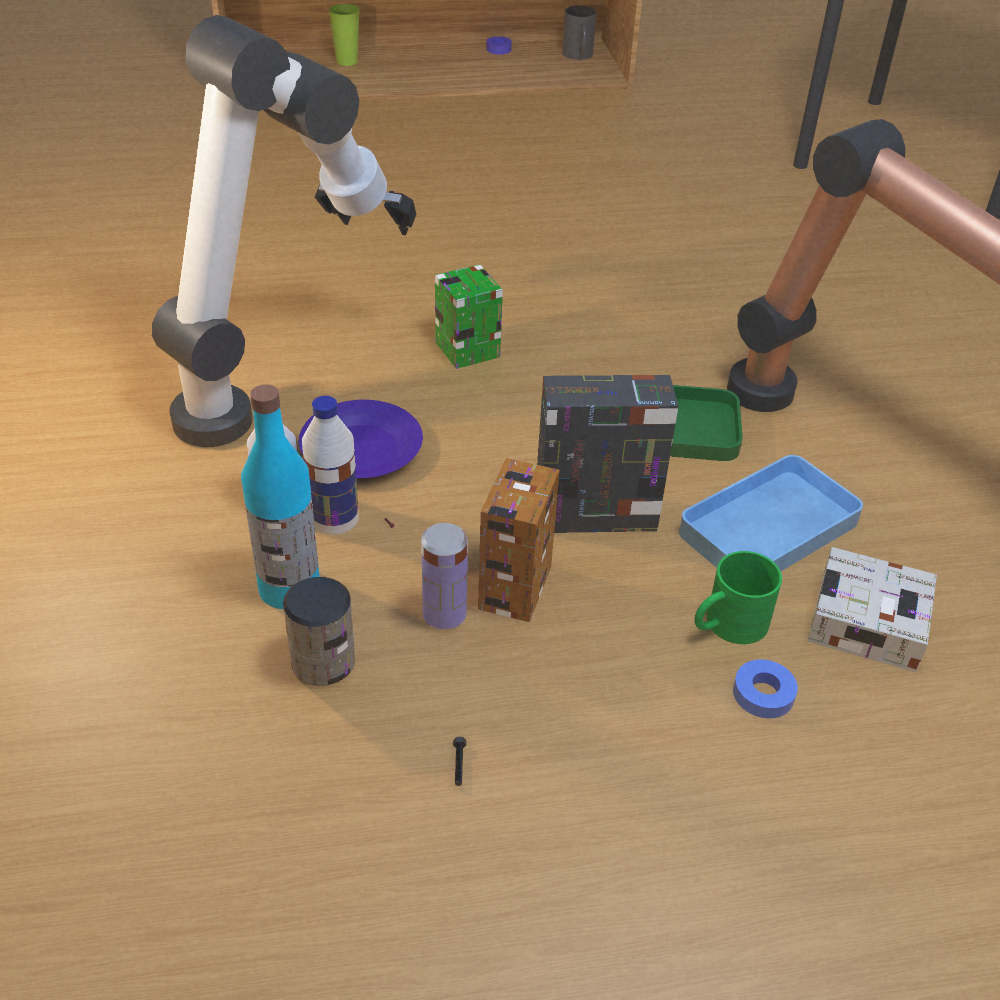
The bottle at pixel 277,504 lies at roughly 4.3 ft from the camera.
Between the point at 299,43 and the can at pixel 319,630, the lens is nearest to the can at pixel 319,630.
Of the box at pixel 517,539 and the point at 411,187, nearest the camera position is the box at pixel 517,539.
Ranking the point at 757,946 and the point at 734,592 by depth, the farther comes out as the point at 734,592.
